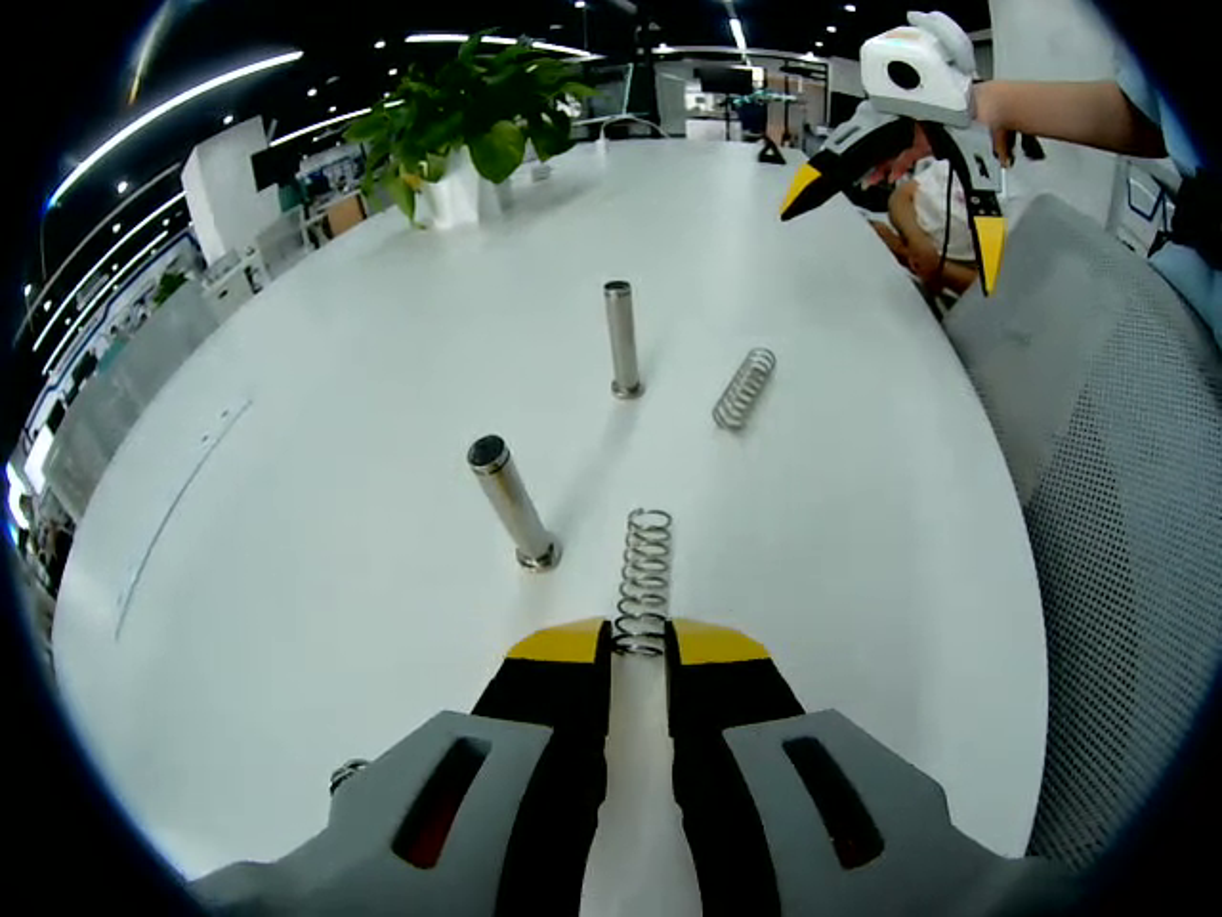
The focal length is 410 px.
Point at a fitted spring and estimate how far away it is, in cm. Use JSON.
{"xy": [642, 606], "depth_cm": 12.7}
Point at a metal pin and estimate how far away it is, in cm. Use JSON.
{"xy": [489, 459], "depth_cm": 10.0}
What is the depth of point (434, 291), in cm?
32.9
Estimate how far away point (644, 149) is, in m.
1.004
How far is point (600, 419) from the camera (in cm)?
19.0
